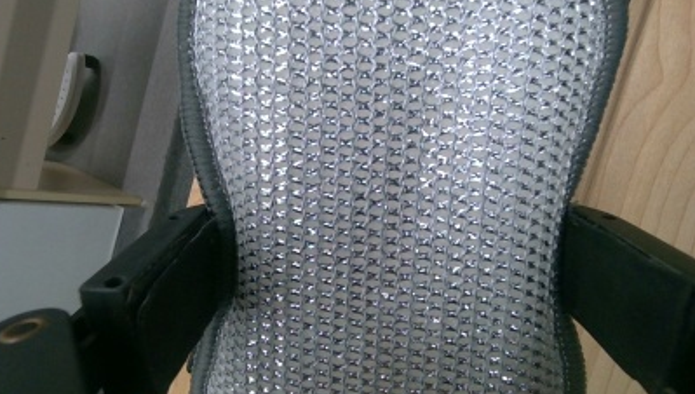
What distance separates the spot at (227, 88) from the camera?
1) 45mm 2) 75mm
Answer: 2
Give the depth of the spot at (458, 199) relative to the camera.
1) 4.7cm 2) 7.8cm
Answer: 2
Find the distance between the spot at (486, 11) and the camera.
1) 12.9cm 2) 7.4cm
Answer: 2
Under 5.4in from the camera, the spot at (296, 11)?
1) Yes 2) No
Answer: 1
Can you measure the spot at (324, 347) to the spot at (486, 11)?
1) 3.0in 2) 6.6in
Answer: 1
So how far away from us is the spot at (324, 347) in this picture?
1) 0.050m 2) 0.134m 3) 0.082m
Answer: 3
